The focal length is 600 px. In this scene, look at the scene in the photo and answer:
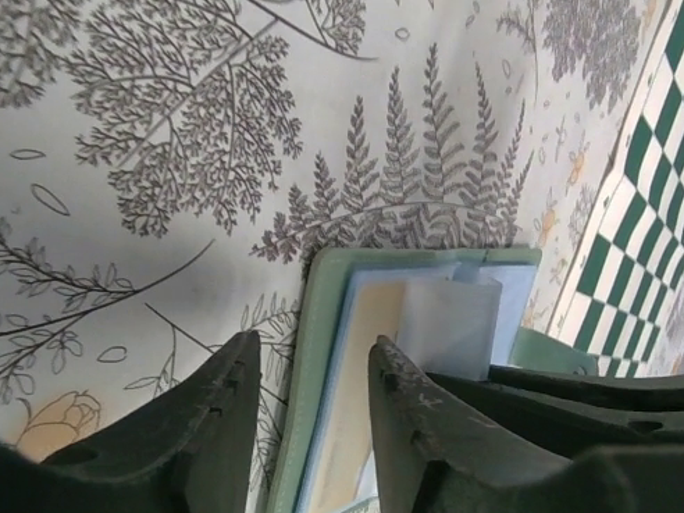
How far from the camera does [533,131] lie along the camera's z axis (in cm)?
26.0

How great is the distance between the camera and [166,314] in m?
0.141

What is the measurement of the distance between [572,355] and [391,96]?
0.531 ft

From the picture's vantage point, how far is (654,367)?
635mm

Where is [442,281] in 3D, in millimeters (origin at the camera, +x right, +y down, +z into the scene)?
(36, 9, 218)

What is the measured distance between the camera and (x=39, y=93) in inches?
4.15

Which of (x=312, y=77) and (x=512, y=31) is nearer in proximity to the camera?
(x=312, y=77)

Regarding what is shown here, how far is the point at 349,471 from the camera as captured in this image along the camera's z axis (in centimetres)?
21.4

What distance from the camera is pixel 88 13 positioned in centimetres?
10.8

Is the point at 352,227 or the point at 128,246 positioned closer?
the point at 128,246

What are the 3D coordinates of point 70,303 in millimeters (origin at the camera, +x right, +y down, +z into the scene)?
(-56, 10, 121)

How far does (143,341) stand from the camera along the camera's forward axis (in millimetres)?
138

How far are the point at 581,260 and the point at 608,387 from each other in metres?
0.166

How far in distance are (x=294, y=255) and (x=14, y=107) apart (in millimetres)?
82

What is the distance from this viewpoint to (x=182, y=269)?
0.140 m

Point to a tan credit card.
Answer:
(356, 403)

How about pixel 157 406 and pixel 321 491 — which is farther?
pixel 321 491

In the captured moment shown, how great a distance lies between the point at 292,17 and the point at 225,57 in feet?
0.073
